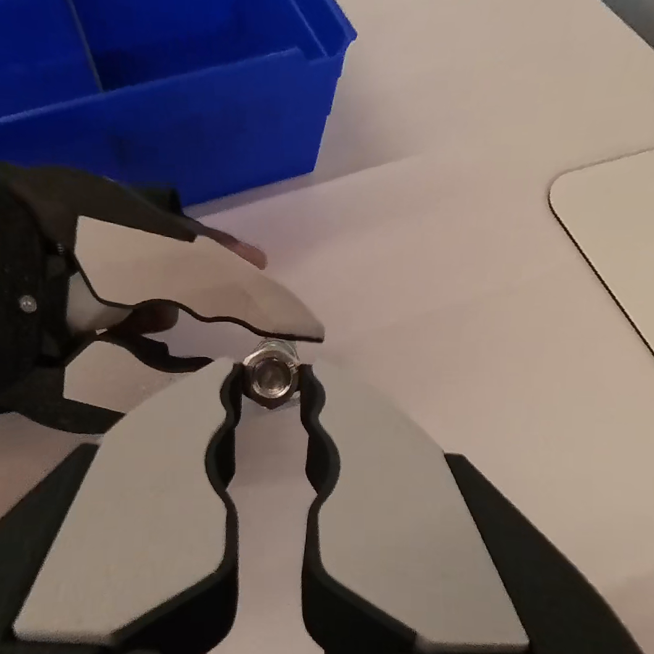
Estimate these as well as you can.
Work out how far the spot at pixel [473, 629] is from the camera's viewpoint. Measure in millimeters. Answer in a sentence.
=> The spot at pixel [473, 629] has a depth from the camera of 61 mm.
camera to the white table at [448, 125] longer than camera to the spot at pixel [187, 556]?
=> Yes.
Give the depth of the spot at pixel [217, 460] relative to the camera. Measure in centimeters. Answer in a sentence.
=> The spot at pixel [217, 460] appears at a camera distance of 8.8 cm.
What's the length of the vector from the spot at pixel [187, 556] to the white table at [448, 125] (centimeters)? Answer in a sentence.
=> The distance from the spot at pixel [187, 556] to the white table at [448, 125] is 42.2 cm.
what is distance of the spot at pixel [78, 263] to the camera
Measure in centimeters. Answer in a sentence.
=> The spot at pixel [78, 263] sits 16.7 cm from the camera.
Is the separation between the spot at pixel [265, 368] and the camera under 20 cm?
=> Yes.
